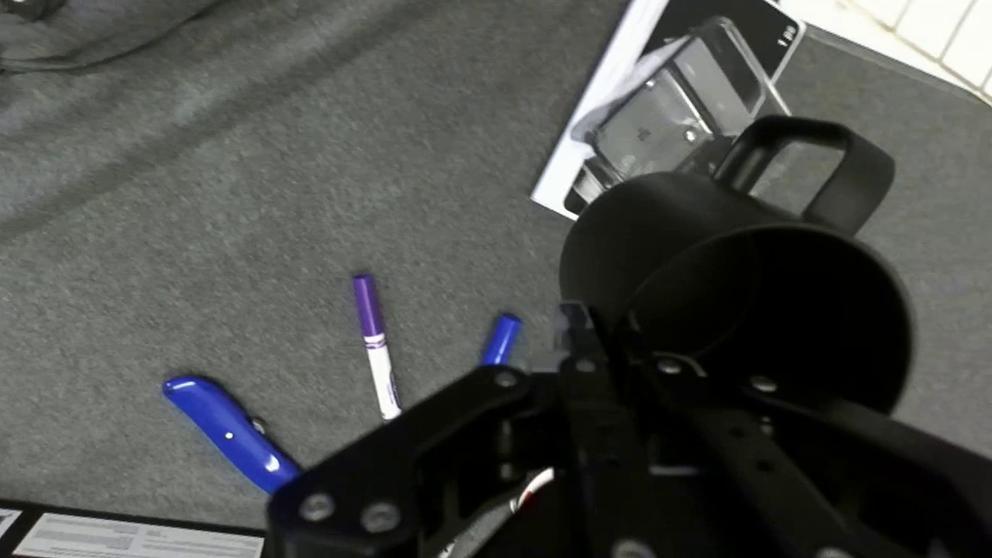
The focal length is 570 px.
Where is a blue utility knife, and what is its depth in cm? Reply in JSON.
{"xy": [198, 396], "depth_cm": 40.5}
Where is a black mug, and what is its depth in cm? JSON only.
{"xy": [752, 289], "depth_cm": 22.0}
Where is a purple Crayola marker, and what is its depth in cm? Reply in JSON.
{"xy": [363, 284], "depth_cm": 40.7}
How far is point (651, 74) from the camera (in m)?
0.391
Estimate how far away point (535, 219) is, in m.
0.427
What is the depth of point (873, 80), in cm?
44.9
